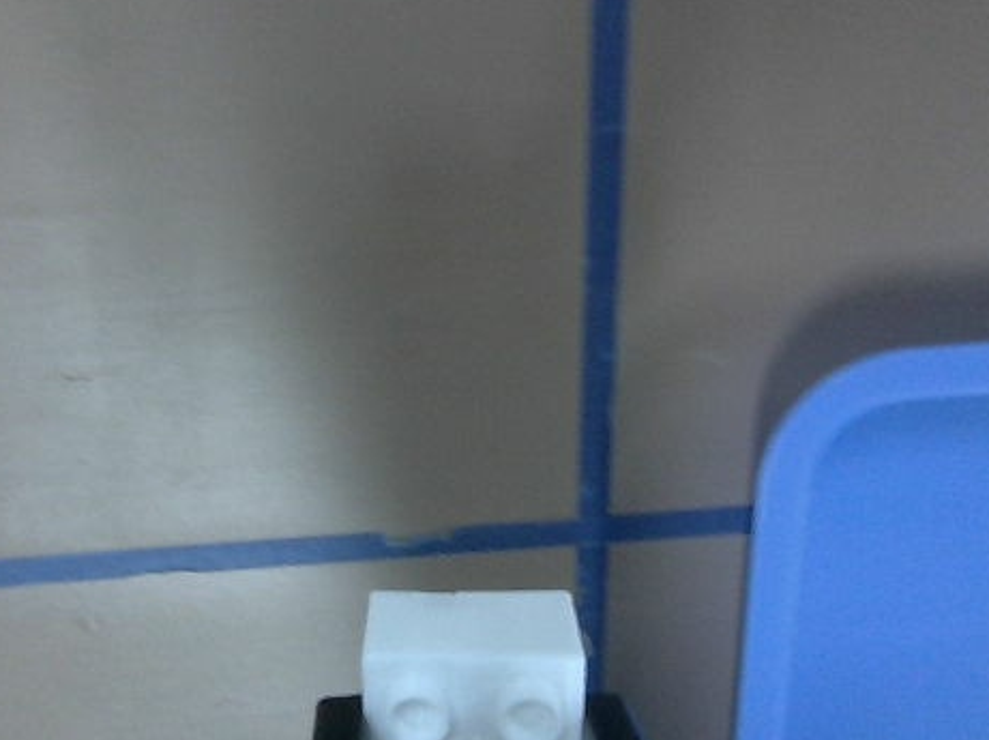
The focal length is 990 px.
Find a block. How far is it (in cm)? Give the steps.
Pixel: (475, 676)
Endpoints: (365, 716), (582, 716)
Span in pixels = 582 - 365 = 217 px
Physical span ~ 3.2 cm
Distance = focal length * physical span / span in pixels = 990 * 3.2 / 217 = 14.6 cm
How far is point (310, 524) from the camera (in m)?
0.31
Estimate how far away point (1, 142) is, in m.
0.27
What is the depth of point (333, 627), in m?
0.33
